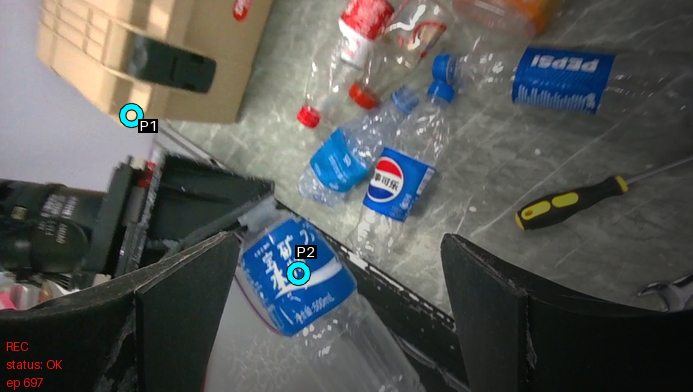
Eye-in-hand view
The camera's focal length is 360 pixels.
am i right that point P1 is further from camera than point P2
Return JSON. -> {"answer": true}
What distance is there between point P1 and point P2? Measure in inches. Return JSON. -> {"answer_in": 13.9}
